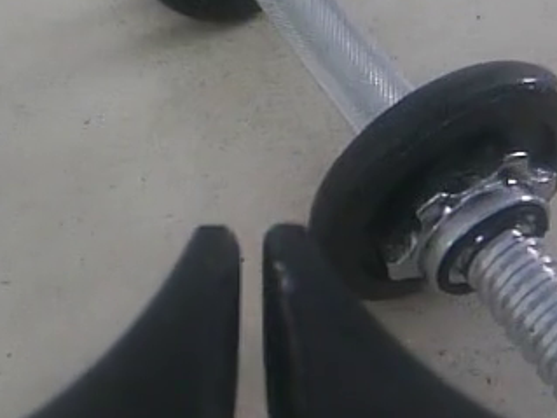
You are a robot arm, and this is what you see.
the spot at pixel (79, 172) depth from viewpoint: 282mm
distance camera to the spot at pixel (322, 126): 293mm
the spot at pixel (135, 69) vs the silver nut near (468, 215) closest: The silver nut near (468, 215)
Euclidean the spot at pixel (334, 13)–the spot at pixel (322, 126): 51mm
